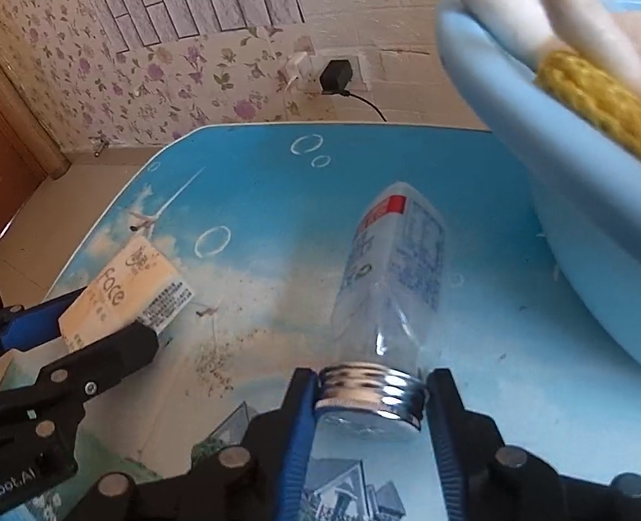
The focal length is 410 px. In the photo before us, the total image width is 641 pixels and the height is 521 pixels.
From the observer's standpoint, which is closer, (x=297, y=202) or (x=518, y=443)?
(x=518, y=443)

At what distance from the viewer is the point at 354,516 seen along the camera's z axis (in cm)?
11.0

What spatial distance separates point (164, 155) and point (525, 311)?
273 mm

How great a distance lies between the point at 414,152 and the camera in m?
0.207

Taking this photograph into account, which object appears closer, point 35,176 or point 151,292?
point 151,292

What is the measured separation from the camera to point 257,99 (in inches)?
37.02

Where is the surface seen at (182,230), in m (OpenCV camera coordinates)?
(-0.079, -0.017, 0.225)

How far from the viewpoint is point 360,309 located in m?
0.116

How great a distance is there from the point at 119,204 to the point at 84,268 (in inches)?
2.23

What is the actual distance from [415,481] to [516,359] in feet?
0.175

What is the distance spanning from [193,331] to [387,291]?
0.325 feet

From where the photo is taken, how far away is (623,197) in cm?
4.2

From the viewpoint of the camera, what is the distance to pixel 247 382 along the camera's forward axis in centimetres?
15.2

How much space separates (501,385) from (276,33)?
2.716 ft

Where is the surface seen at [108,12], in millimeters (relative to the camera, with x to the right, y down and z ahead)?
(-601, -670, 863)

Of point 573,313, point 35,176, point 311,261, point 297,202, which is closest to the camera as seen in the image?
point 573,313

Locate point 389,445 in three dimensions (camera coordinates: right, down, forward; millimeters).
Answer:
(21, 59, 121)

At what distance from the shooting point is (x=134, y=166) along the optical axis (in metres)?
1.464

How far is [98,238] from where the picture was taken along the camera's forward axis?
253 millimetres

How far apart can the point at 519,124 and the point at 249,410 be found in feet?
0.425

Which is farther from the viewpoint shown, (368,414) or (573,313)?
(573,313)

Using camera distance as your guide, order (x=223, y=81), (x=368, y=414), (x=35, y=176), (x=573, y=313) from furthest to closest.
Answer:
(x=35, y=176)
(x=223, y=81)
(x=573, y=313)
(x=368, y=414)

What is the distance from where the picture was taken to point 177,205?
24.2 centimetres
